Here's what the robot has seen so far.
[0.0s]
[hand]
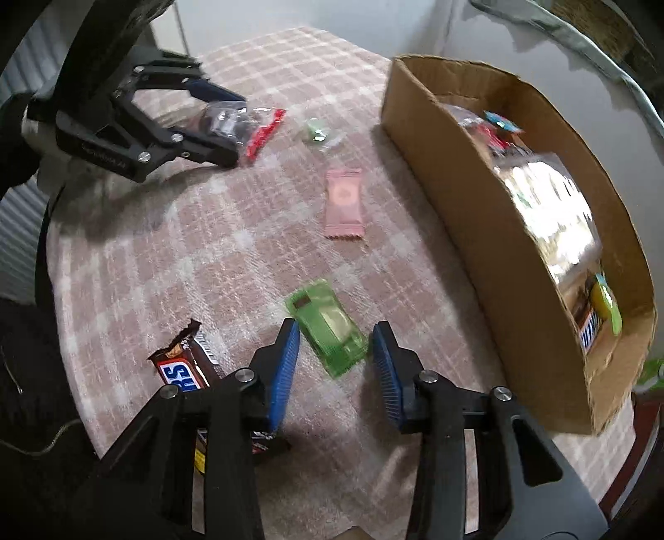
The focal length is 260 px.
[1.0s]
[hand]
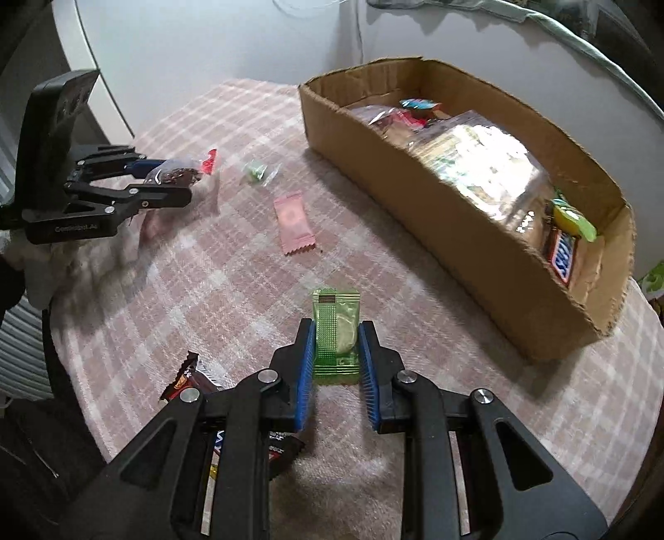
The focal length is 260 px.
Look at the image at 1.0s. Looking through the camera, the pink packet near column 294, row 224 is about 16.9 centimetres away.
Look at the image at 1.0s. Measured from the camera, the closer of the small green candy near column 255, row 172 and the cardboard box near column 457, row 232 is the cardboard box.
